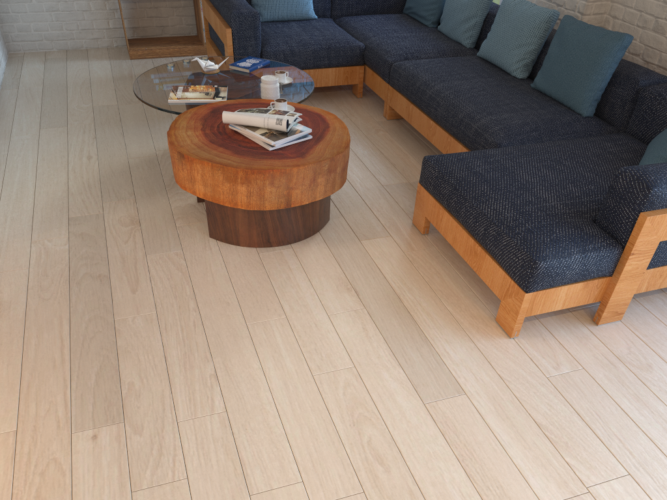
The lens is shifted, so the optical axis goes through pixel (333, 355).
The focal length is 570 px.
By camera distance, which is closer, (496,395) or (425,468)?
(425,468)

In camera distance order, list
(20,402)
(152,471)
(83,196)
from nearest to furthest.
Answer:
(152,471) → (20,402) → (83,196)

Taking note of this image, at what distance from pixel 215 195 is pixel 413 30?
277 centimetres

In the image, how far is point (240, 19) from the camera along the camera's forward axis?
384cm

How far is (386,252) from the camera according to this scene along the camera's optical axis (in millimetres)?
2865

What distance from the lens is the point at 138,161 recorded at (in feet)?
11.6

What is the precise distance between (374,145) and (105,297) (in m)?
2.17

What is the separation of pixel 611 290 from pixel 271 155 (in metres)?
1.61

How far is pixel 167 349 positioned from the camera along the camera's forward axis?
2291mm

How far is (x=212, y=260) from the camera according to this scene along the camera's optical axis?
9.06ft

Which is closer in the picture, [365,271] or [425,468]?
[425,468]

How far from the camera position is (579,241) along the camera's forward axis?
7.34 ft

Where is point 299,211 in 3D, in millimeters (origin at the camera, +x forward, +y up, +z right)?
(2793, 711, -165)

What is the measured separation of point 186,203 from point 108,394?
57.3 inches

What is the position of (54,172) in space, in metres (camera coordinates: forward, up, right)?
(3.39, 1.10, -1.67)

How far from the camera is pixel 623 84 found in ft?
10.1

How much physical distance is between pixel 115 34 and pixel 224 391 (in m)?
4.62

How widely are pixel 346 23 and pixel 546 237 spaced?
3342 mm

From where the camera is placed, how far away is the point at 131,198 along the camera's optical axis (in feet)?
10.5

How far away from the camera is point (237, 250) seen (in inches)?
112

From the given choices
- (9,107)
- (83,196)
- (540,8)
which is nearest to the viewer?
(83,196)

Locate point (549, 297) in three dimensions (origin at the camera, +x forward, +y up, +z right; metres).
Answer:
(2.31, 0.24, 0.88)

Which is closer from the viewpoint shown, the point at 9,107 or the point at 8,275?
the point at 8,275
